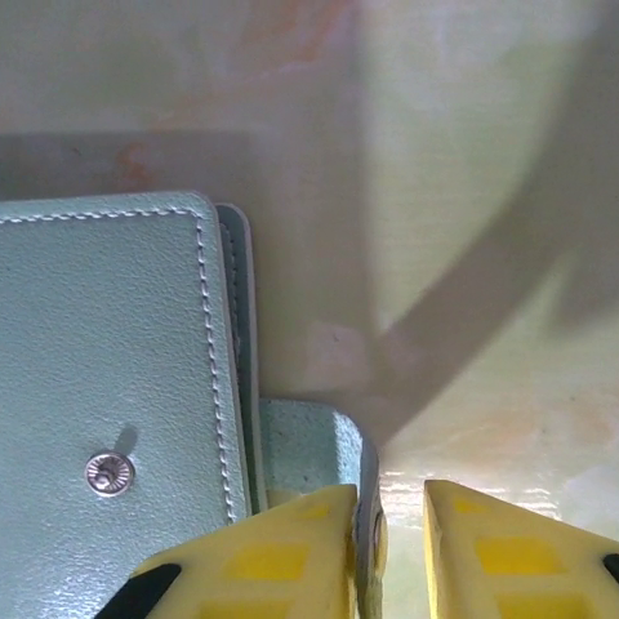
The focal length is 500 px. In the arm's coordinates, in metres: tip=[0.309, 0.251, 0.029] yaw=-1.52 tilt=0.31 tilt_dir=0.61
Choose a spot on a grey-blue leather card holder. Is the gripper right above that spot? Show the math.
Grey-blue leather card holder: at (103, 344)
Where the gripper would land: (402, 465)
Error right in the picture ≈ -0.054 m
Error up in the picture ≈ 0.031 m
Picture right, in the arm's axes = (cos(yaw), sin(yaw)) = (cos(-1.52), sin(-1.52)) = (0.051, -0.999)
Picture up, in the arm's axes = (-sin(yaw), cos(yaw)) = (0.999, 0.051)
Move = error right * picture right + error up * picture up = -0.054 * (0.051, -0.999) + 0.031 * (0.999, 0.051) = (0.028, 0.056) m
New position = tip + move = (0.309, 0.251) + (0.028, 0.056) = (0.337, 0.307) m
Length of the move = sqrt(0.028^2 + 0.056^2) = 0.063 m
Lined up (within 0.02 m)? 0.063 >= 0.02, so no
